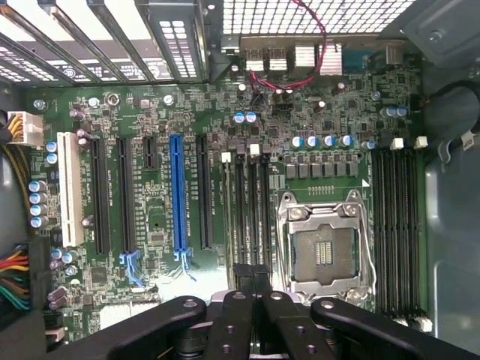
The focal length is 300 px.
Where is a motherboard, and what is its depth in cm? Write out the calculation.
Position in the image: (175, 183)
Edge pixels: (40, 215), (373, 194)
Size in pixels = sqrt((373 - 40)**2 + (215 - 194)**2) = 334 px
Actual size ~ 27.2 cm
Distance = focal length * actual size / size in pixels = 300 * 27.2 / 334 = 24.4 cm
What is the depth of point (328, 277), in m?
0.24
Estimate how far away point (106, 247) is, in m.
0.23
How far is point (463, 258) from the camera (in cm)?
21.9
